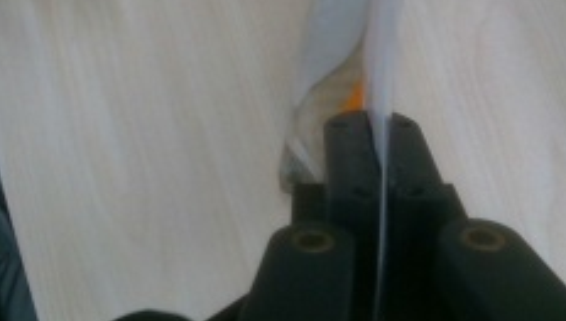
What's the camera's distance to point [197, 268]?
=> 25.8 cm.
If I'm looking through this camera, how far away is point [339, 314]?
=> 6.0 cm.
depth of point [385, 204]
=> 8.2 cm.
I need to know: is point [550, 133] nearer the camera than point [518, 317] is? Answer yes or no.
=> No.
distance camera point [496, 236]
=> 7.2 cm.
